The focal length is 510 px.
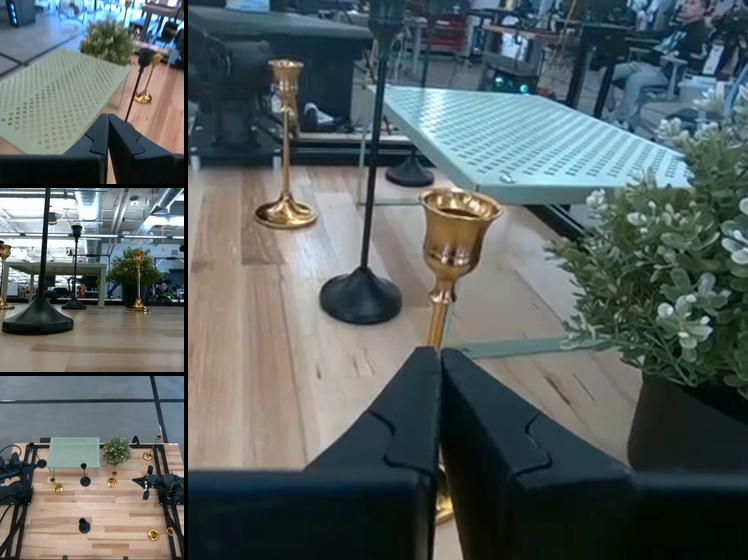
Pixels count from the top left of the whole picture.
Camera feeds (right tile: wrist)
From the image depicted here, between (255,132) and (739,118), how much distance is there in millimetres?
602

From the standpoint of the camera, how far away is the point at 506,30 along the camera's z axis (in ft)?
10.817

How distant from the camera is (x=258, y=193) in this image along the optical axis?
0.578 m

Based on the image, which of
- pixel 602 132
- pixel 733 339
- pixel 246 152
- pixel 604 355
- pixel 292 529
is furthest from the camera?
pixel 246 152

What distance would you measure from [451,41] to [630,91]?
1.210 meters

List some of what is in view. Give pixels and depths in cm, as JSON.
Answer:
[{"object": "gold holder", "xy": [456, 234], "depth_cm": 19.7}]

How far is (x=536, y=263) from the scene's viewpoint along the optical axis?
53.8cm

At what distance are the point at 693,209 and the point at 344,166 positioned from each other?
0.581m

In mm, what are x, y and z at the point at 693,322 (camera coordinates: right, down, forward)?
(79, 15, 192)

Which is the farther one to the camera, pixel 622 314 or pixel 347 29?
pixel 347 29

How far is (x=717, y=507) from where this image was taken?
36 millimetres

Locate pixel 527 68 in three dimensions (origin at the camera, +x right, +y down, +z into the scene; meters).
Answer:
(0.376, -1.377, 3.378)

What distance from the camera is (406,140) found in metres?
0.776

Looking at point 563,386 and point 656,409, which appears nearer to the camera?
point 656,409

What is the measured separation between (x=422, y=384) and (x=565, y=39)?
362.7 cm

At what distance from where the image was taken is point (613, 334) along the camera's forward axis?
0.802ft

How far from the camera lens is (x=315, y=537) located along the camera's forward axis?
3.2cm

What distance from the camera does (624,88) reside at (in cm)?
343.6
